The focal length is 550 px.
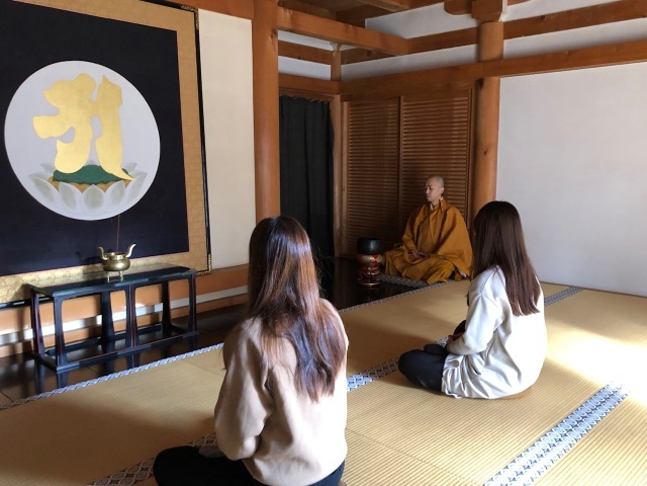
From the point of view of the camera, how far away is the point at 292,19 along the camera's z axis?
4.60 meters

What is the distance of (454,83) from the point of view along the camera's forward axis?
539 centimetres

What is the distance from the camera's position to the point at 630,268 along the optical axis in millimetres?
4496

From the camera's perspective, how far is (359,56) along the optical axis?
6.20m

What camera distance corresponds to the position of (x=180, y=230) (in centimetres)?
399

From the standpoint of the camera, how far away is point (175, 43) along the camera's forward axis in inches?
152

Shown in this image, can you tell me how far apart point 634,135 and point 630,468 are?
10.9 feet

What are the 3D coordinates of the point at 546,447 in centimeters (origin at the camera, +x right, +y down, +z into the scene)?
(83, 76, 204)

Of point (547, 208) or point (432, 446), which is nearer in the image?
point (432, 446)

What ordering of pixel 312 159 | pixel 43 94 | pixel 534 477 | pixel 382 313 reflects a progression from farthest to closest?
1. pixel 312 159
2. pixel 382 313
3. pixel 43 94
4. pixel 534 477

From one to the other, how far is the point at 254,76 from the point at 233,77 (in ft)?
0.67

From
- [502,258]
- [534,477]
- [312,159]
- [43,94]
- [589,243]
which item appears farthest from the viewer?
[312,159]

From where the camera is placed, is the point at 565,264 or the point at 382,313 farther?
the point at 565,264

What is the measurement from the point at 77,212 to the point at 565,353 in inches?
120

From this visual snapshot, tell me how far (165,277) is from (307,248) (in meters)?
2.31

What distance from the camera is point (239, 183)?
4379mm

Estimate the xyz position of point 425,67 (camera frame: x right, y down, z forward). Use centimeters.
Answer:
(105, -182, 567)

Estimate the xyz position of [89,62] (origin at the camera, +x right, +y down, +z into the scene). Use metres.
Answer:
(-1.48, -1.14, 3.46)

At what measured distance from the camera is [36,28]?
10.6ft

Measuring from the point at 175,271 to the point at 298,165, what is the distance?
277cm

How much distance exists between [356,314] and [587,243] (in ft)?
7.39

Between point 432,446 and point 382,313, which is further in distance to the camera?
point 382,313

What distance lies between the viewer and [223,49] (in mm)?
4164
